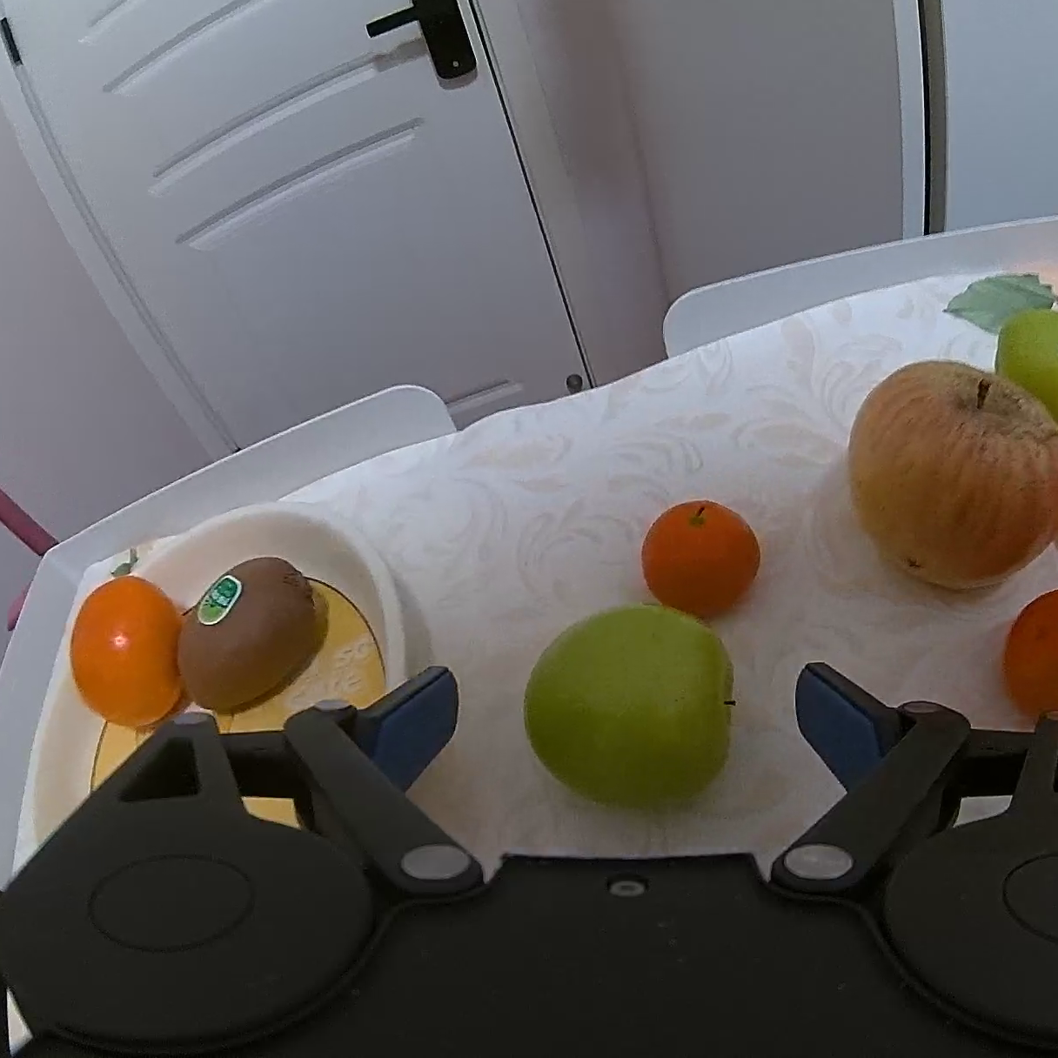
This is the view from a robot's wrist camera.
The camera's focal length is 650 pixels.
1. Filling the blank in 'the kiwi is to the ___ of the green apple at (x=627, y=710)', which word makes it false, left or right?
Right
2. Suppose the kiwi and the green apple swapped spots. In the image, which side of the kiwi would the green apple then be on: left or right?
Left
